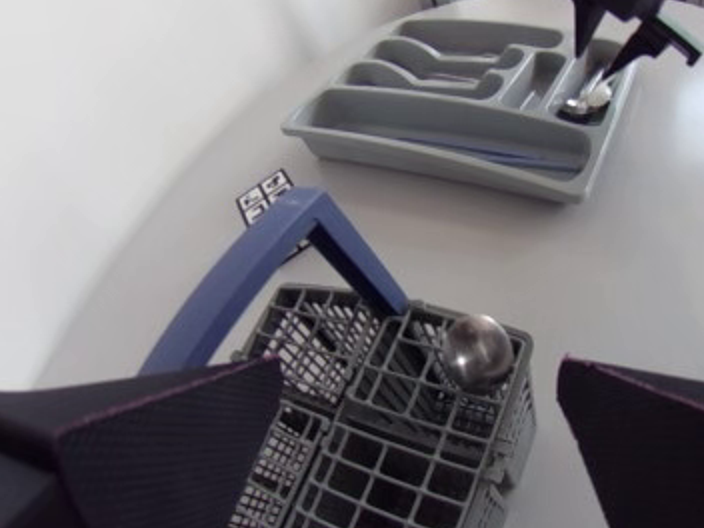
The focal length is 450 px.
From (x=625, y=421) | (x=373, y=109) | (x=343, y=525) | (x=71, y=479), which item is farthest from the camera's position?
(x=373, y=109)

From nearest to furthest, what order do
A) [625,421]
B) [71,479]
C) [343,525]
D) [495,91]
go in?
1. [71,479]
2. [625,421]
3. [343,525]
4. [495,91]

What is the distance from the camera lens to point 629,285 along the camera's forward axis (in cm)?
29.6

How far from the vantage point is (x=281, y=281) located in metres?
0.448

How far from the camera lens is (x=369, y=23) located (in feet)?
3.245

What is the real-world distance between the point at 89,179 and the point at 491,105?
1.824 feet

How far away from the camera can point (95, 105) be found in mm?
562

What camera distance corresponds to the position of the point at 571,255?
0.334 metres

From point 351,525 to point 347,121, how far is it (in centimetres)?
49.7

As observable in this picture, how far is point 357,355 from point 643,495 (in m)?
0.159

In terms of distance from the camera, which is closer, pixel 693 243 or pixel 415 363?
pixel 415 363

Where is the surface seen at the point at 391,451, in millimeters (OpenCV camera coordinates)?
(15, 79, 179)

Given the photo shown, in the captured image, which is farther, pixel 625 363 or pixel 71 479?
pixel 625 363

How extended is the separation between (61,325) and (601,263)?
27.41 inches

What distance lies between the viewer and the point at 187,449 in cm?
6.7

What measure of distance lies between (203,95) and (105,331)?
1.359ft

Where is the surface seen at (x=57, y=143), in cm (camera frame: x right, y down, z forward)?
(-42.6, -16.4, 53.0)

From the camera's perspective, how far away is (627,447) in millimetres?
67

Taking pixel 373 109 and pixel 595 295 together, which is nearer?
pixel 595 295

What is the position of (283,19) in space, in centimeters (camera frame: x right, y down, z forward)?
(-15.0, -47.4, 79.1)

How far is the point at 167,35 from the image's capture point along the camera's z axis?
0.619 m

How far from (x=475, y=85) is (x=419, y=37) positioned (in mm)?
188

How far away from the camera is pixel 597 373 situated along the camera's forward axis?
0.267ft
